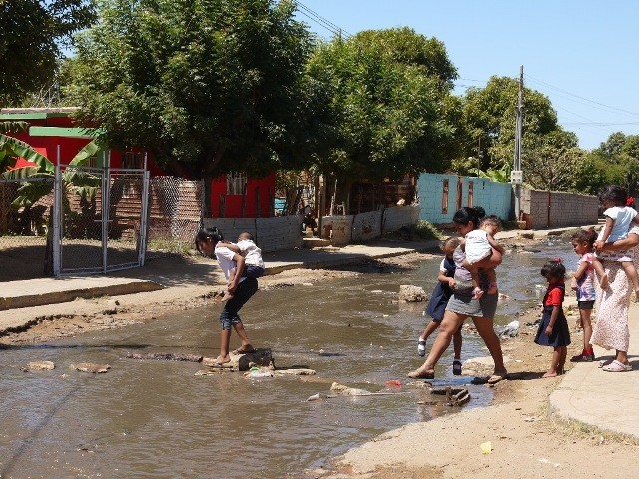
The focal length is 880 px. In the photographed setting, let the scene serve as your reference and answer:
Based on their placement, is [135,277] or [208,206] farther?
[208,206]

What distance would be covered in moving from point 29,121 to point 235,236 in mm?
7763

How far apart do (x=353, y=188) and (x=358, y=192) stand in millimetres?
254

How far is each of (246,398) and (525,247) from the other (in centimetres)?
2781

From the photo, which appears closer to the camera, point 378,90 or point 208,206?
point 208,206

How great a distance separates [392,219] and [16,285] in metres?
20.6

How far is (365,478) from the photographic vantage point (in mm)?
5980

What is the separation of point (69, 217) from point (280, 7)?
290 inches

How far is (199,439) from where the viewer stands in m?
7.16

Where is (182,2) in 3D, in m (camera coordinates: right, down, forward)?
(-3.32, -5.73, 21.28)

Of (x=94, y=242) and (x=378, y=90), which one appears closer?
(x=94, y=242)

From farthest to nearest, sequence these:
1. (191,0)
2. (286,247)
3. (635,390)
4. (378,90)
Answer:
(378,90) → (286,247) → (191,0) → (635,390)

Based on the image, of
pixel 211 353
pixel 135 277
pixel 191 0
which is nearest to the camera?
pixel 211 353

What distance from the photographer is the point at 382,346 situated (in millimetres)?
11750

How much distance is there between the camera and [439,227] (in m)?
40.0

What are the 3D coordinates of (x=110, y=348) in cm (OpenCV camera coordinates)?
(-264, 138, 1112)

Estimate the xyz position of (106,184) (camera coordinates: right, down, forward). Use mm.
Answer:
(-4336, -1127, 17906)

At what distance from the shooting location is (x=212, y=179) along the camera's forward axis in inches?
930

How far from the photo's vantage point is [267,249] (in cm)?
2444

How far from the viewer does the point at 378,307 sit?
16.0m

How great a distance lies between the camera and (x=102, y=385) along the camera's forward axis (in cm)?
898

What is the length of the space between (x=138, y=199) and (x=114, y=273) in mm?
6648

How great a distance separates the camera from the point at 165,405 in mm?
8242
